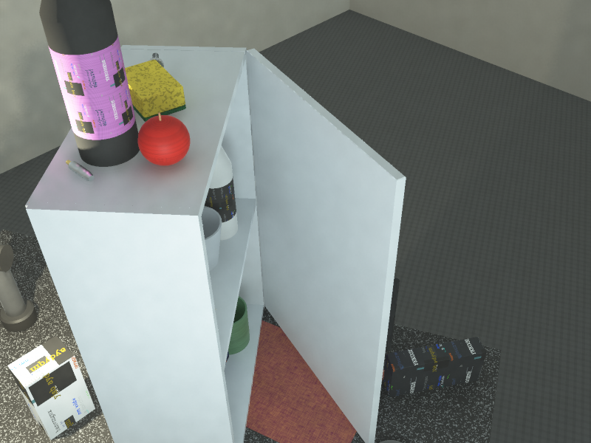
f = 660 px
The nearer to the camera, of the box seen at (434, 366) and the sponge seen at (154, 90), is the sponge.
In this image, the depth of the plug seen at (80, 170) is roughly 788 mm.
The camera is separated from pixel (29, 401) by 1152 mm.
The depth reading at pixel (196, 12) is 3693 mm.
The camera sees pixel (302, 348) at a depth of 1309 mm.
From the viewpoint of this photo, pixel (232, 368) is 1300 mm away.
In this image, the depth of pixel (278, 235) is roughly 1204 mm.
